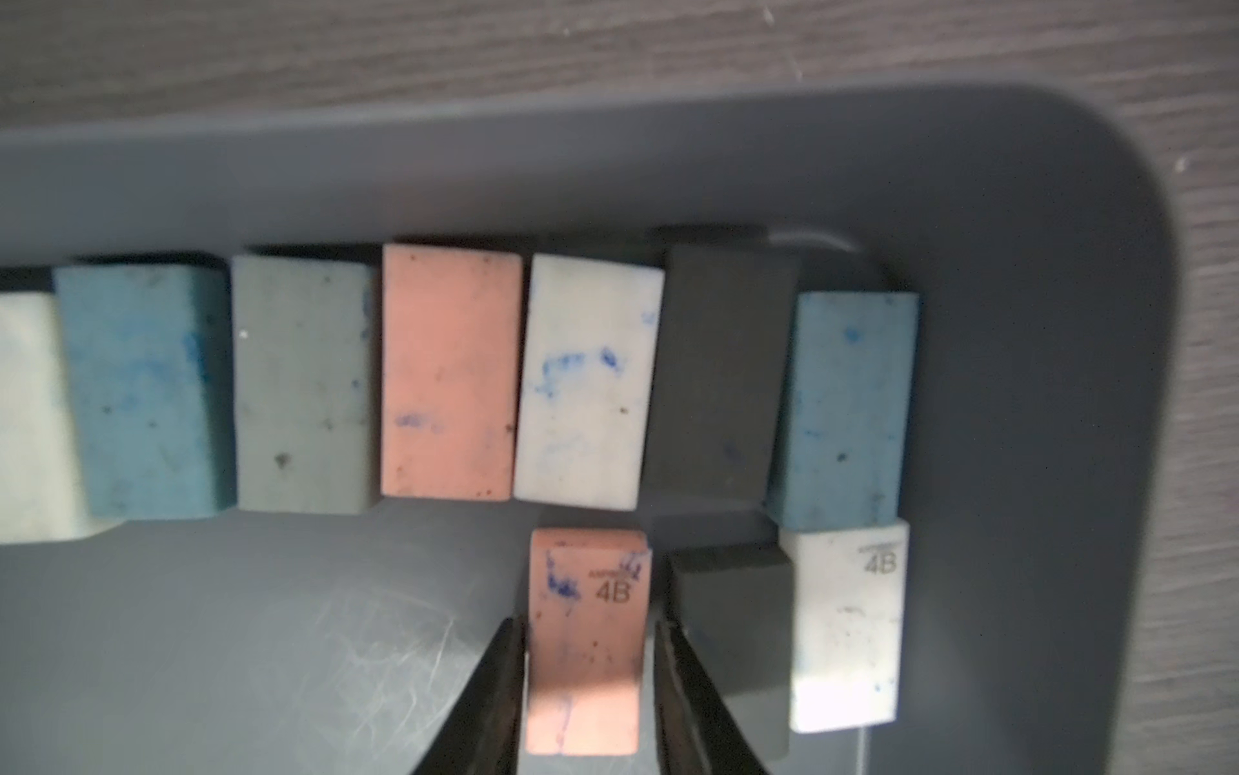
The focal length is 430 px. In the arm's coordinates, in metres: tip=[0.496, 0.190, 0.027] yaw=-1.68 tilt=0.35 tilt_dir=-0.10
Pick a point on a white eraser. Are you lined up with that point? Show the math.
White eraser: at (845, 624)
Spot straight below the gripper: (602, 637)
Offset right in the image ≈ 0.052 m
Offset up in the image ≈ 0.005 m
Image right, in the arm's axes = (cos(yaw), sin(yaw)) = (cos(-1.68), sin(-1.68)) = (-0.109, -0.994)
Image up, in the arm's axes = (-sin(yaw), cos(yaw)) = (0.994, -0.109)
Move = offset right × image right + offset up × image up = 0.052 × (-0.109, -0.994) + 0.005 × (0.994, -0.109) = (-0.001, -0.052) m
New position = tip + move = (0.496, 0.190) + (-0.001, -0.052) = (0.495, 0.138) m
Length of the move = √((-0.001)² + (-0.052)²) = 0.052 m
Lined up (within 0.02 m)? 0.052 ≥ 0.02, so no
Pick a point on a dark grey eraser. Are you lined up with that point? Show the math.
Dark grey eraser: at (732, 604)
Spot straight below the gripper: (602, 637)
Offset right in the image ≈ 0.026 m
Offset up in the image ≈ 0.010 m
Image right, in the arm's axes = (cos(yaw), sin(yaw)) = (cos(-1.68), sin(-1.68)) = (-0.109, -0.994)
Image up, in the arm's axes = (-sin(yaw), cos(yaw)) = (0.994, -0.109)
Move = offset right × image right + offset up × image up = 0.026 × (-0.109, -0.994) + 0.010 × (0.994, -0.109) = (0.007, -0.027) m
New position = tip + move = (0.496, 0.190) + (0.007, -0.027) = (0.503, 0.163) m
Length of the move = √(0.007² + (-0.027)²) = 0.028 m
Lined up (within 0.02 m)? 0.028 ≥ 0.02, so no
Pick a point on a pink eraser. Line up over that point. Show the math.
Pink eraser: at (584, 664)
Spot straight below the gripper: (602, 637)
Offset right in the image ≈ -0.003 m
Offset up in the image ≈ 0.002 m
Image right, in the arm's axes = (cos(yaw), sin(yaw)) = (cos(-1.68), sin(-1.68)) = (-0.109, -0.994)
Image up, in the arm's axes = (-sin(yaw), cos(yaw)) = (0.994, -0.109)
Move = offset right × image right + offset up × image up = -0.003 × (-0.109, -0.994) + 0.002 × (0.994, -0.109) = (0.002, 0.003) m
New position = tip + move = (0.496, 0.190) + (0.002, 0.003) = (0.498, 0.193) m
Length of the move = √(0.002² + 0.003²) = 0.004 m
Lined up to begin with (within 0.02 m)? 0.004 < 0.02, so yes
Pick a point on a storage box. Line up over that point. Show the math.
Storage box: at (233, 638)
Spot straight below the gripper: (602, 637)
Offset right in the image ≈ -0.082 m
Offset up in the image ≈ -0.003 m
Image right, in the arm's axes = (cos(yaw), sin(yaw)) = (cos(-1.68), sin(-1.68)) = (-0.109, -0.994)
Image up, in the arm's axes = (-sin(yaw), cos(yaw)) = (0.994, -0.109)
Move = offset right × image right + offset up × image up = -0.082 × (-0.109, -0.994) + (-0.003) × (0.994, -0.109) = (0.006, 0.082) m
New position = tip + move = (0.496, 0.190) + (0.006, 0.082) = (0.502, 0.272) m
Length of the move = √(0.006² + 0.082²) = 0.082 m
Lined up to begin with (within 0.02 m)? 0.082 ≥ 0.02, so no
